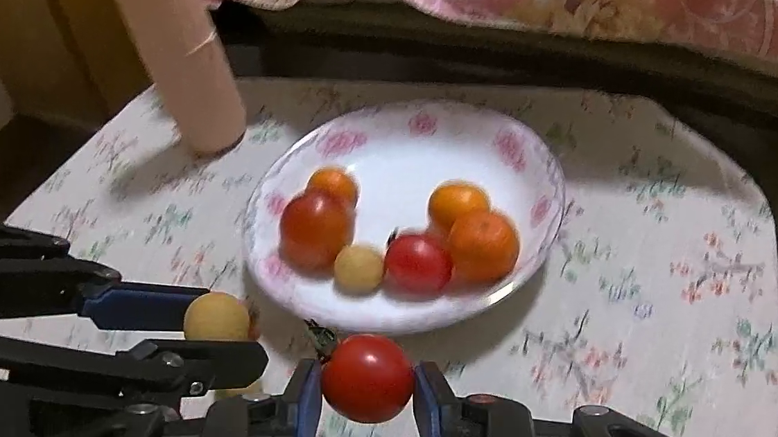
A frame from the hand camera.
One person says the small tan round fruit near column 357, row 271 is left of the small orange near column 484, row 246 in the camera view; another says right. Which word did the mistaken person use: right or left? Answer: Right.
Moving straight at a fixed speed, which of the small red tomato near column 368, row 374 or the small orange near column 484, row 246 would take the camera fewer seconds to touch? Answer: The small red tomato.
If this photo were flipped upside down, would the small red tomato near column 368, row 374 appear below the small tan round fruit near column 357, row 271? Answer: No.
